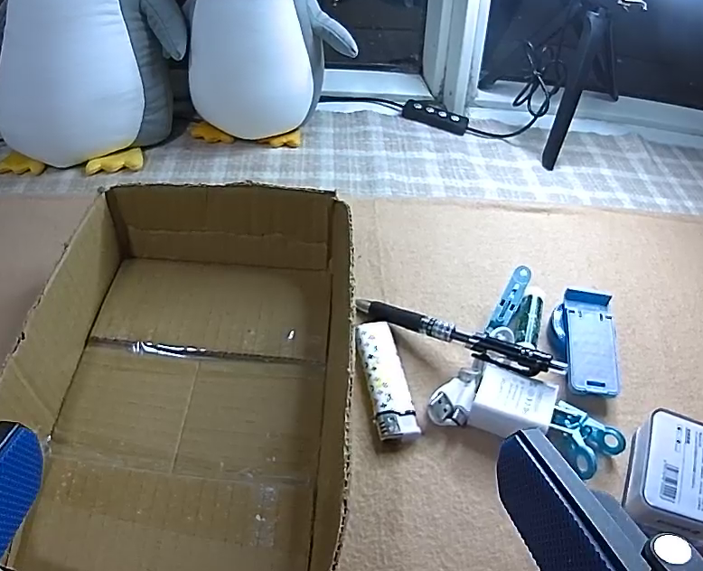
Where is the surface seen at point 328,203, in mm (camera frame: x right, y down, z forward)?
(-14, -53, 357)

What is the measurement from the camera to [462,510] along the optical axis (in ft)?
0.919

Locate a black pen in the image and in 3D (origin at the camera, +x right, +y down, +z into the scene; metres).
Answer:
[456,335], at (0.065, 0.031, 0.339)

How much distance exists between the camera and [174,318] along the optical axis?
0.349m

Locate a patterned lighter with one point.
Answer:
(384,382)

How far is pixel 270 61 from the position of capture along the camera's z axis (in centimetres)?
44.8

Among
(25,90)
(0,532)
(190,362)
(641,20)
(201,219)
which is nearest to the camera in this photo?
(0,532)

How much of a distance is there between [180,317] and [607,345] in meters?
0.283

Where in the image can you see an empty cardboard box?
(339, 335)

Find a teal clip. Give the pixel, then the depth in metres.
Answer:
(583, 439), 0.304 metres

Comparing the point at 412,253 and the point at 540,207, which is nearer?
the point at 412,253

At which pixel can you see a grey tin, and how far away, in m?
(680, 472), 0.271 m

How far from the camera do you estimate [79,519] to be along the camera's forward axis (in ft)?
0.815

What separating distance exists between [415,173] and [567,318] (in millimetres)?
206

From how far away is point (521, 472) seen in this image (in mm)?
101

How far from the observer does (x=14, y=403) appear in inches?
9.69

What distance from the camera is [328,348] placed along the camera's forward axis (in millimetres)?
341

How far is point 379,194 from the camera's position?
470 mm

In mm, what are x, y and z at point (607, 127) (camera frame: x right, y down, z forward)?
(311, -182, 597)

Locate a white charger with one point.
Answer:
(510, 403)

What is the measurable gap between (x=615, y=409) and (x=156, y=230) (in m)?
0.337

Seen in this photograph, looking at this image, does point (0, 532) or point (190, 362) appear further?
point (190, 362)

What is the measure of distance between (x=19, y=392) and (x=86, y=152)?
0.283 meters
